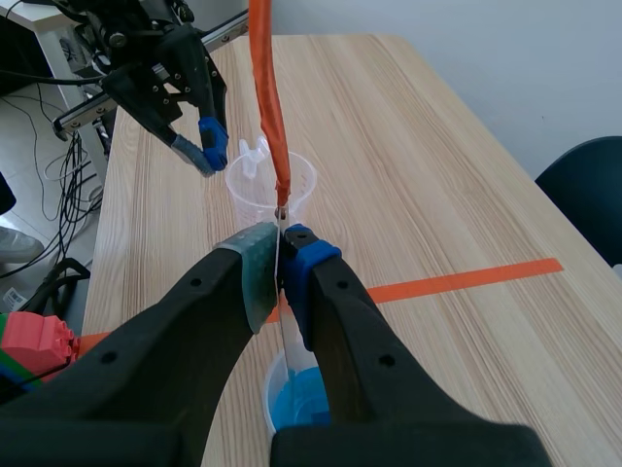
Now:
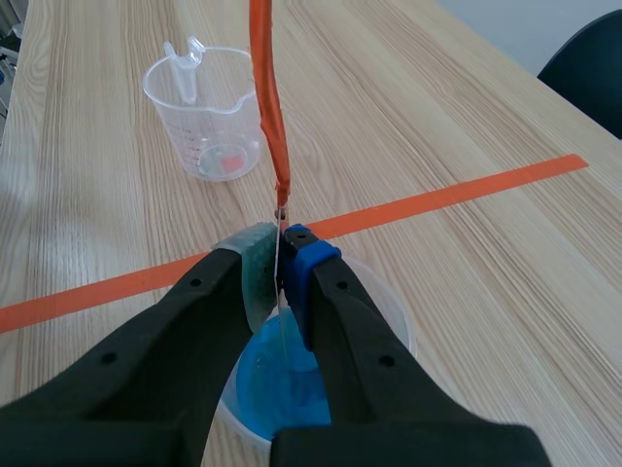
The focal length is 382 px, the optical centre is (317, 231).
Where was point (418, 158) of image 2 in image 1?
[426, 247]
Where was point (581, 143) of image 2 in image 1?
[562, 248]
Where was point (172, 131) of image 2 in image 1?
[241, 214]
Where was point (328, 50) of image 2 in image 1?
[364, 137]
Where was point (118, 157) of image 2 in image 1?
[191, 217]
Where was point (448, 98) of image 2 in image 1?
[458, 194]
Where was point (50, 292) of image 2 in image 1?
hidden
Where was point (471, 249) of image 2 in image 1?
[457, 331]
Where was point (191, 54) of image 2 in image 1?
[259, 150]
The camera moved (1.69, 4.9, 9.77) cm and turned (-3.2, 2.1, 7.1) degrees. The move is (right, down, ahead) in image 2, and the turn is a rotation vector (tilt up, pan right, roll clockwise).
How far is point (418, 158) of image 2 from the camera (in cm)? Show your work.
Match in image 1: (426, 247)
Lens distortion: small
With the camera's turn undone = (426, 247) rotated by (3.2, -2.1, -7.1) degrees = (411, 213)
Shift in y = 213 − 158 = 55 px
Pixels from centre = 213 − 231 = -18 px
Depth = (focal length × move down − pixels from centre × move ahead) / shift = (382 × 4.9 − (-18) × 9.77) / 55 = (1871.8 − (-175.86)) / 55 = 2047.66 / 55 = 37.2 cm
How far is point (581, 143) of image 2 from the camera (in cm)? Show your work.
Match in image 1: (562, 248)
Lens distortion: small
With the camera's turn undone = (562, 248) rotated by (3.2, -2.1, -7.1) degrees = (542, 198)
Shift in y = 198 − 143 = 55 px
Pixels from centre = 198 − 231 = -33 px
Depth = (focal length × move down − pixels from centre × move ahead) / shift = (382 × 4.9 − (-33) × 9.77) / 55 = (1871.8 − (-322.41)) / 55 = 2194.21 / 55 = 39.9 cm
